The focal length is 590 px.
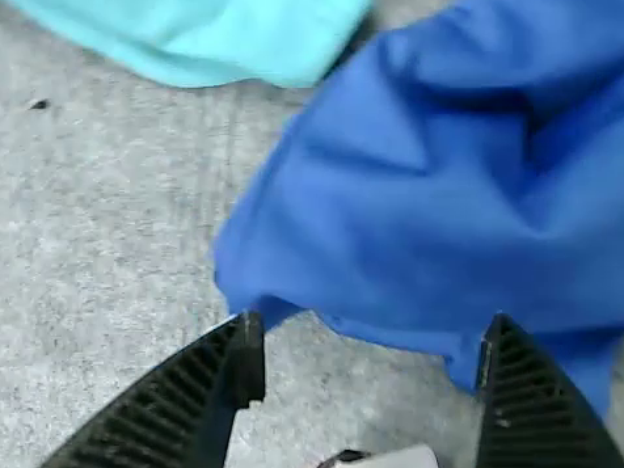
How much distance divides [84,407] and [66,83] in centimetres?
13.5

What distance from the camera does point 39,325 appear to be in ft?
0.817

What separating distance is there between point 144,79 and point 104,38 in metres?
0.021

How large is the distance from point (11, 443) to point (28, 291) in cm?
6.9

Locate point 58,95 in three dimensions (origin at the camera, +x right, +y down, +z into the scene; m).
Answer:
(-0.103, -0.056, 0.239)

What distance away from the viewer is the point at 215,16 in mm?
212

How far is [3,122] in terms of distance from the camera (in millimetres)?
243

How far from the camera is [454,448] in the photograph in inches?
9.04

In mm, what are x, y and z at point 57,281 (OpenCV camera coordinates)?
(-107, 20, 246)

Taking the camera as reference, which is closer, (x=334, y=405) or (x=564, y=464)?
(x=564, y=464)

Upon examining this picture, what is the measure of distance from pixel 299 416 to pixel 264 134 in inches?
4.41

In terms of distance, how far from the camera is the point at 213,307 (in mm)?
239

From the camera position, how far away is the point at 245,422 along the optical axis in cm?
24.1

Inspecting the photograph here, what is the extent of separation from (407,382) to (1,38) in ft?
0.696

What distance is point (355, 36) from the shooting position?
221 millimetres

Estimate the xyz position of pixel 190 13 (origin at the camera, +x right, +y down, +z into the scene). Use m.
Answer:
(-0.043, -0.079, 0.212)

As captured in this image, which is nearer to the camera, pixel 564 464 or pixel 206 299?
pixel 564 464

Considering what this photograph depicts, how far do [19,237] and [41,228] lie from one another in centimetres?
1.1

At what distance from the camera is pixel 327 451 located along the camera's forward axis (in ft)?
0.777

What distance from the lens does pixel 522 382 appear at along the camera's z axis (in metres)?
0.105

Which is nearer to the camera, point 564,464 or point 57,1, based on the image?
point 564,464
